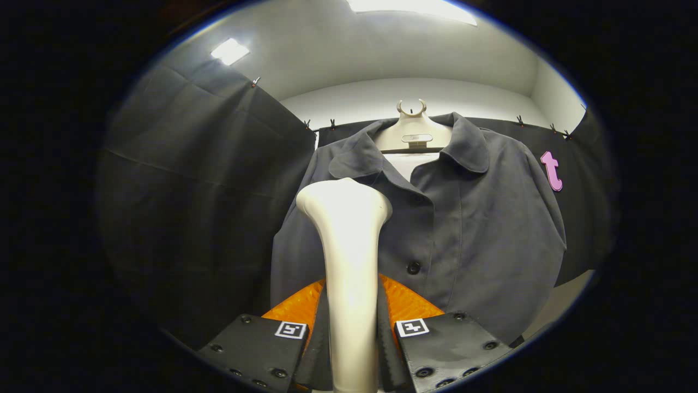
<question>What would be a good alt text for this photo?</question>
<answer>A gripper holds a smooth, pale object with a rounded end in front of a dark jacket on a hanger.</answer>
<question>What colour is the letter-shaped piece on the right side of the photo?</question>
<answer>The letter-shaped piece is pink.</answer>
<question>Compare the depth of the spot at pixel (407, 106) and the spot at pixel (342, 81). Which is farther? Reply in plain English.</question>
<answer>Looks like the spot at pixel (342, 81).</answer>
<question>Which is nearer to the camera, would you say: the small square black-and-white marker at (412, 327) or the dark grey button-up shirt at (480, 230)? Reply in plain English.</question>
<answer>It looks like the small square black-and-white marker is nearer.</answer>
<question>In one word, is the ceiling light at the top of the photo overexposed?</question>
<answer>Yes</answer>
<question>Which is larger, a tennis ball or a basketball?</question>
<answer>A basketball is larger than a tennis ball.</answer>
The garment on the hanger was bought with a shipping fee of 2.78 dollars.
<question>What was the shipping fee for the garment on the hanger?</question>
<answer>2.78 dollars</answer>
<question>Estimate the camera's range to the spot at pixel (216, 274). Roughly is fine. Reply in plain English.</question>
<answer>Approximately 489 mm.</answer>
